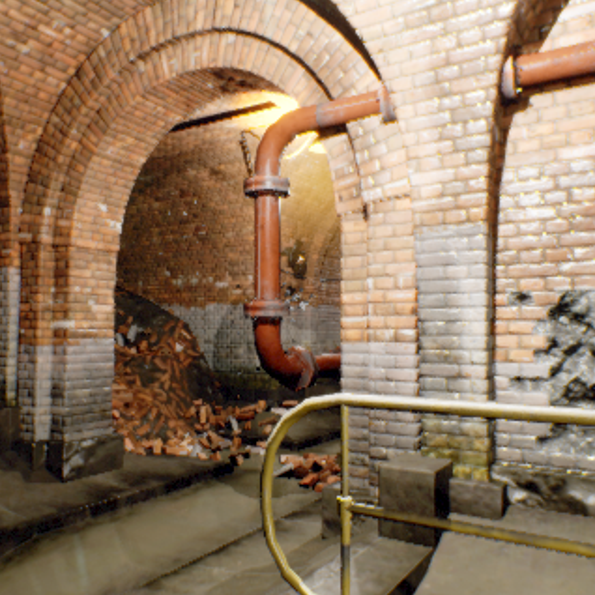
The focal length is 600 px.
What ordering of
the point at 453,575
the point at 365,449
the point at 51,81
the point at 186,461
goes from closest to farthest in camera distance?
the point at 453,575
the point at 365,449
the point at 51,81
the point at 186,461

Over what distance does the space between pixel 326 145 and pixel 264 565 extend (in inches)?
125

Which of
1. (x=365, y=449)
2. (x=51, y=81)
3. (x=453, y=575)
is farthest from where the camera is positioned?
(x=51, y=81)

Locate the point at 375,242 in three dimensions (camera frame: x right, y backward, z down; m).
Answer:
(0.55, -4.44, -0.40)

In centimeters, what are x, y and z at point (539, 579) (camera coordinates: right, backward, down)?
(128, -332, 151)

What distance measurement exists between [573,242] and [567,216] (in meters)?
0.17

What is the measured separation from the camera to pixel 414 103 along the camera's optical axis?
4.14 metres

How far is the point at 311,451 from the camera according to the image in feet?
29.2

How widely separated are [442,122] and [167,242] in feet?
28.6

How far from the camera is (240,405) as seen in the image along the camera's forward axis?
35.8ft

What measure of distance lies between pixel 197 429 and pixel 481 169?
289 inches

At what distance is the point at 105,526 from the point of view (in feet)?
17.2

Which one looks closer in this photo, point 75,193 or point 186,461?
point 75,193

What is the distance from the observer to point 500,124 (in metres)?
4.16

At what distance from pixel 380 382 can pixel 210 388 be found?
735 centimetres

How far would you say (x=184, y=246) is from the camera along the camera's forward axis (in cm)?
1184

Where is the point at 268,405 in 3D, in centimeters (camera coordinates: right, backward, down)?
(-55, -1044, 188)

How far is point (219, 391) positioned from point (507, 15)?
884cm

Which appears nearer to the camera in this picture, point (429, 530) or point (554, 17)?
point (429, 530)

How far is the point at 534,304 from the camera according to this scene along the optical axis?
4.00m

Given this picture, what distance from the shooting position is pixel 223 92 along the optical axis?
6.12m

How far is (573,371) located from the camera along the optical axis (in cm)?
387

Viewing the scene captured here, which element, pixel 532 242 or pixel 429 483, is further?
pixel 532 242
